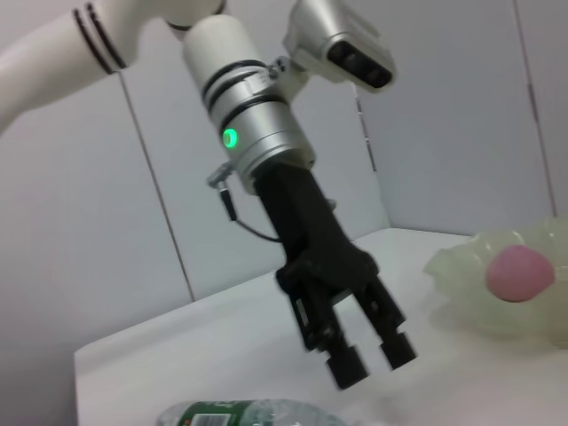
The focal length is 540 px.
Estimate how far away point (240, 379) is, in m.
0.572
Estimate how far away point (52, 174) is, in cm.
84.2
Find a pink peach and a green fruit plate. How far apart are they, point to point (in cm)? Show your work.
Pink peach: at (519, 271), depth ~ 55.1 cm
Green fruit plate: at (479, 284), depth ~ 59.3 cm
Offset in the image plane ~ 3.2 cm
Depth offset = 59.3 - 55.1 = 4.2 cm
Distance = sqrt(offset in the image plane**2 + depth offset**2) = sqrt(3.2**2 + 4.2**2) = 5.3 cm
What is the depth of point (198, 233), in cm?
92.9
